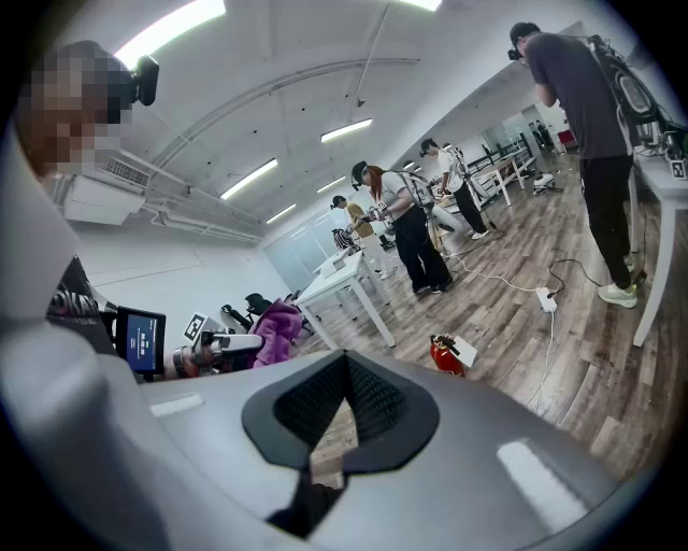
Operator: Which sits further from the lens, the spot at pixel x=208, y=297 or the cloth at x=278, y=322? Answer in a sentence.
Robot: Comparing the cloth at x=278, y=322 with the spot at pixel x=208, y=297, the object at greater depth is the spot at pixel x=208, y=297.
Operator: How far away does the spot at pixel x=397, y=180 sit from the point where this was shot (m)? Answer in a sentence.
Robot: The picture puts the spot at pixel x=397, y=180 at a depth of 1.26 meters.
Operator: How far away does the spot at pixel x=348, y=205 sit from the point where this was shot (m)? Answer in a sentence.
Robot: The spot at pixel x=348, y=205 is at a depth of 2.54 meters.
Operator: Hey, which is nearer the camera, the spot at pixel x=297, y=351 or the spot at pixel x=374, y=219? Answer in a sentence.
Robot: Depth-wise, of the spot at pixel x=297, y=351 and the spot at pixel x=374, y=219, the nearer is the spot at pixel x=374, y=219.
Operator: How far off is the spot at pixel x=456, y=235 from whoever took this picture (m)? Answer in a sentence.
Robot: The picture puts the spot at pixel x=456, y=235 at a depth of 2.55 meters.
